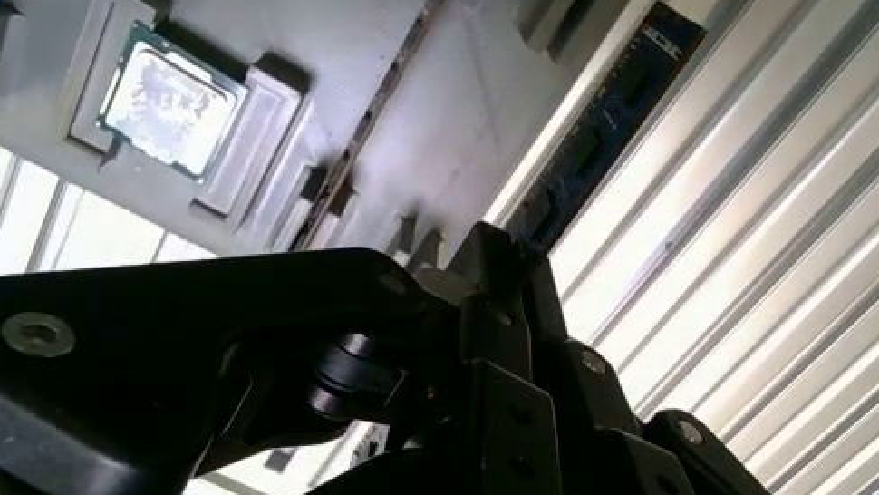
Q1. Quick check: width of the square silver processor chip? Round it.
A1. 0.04 m

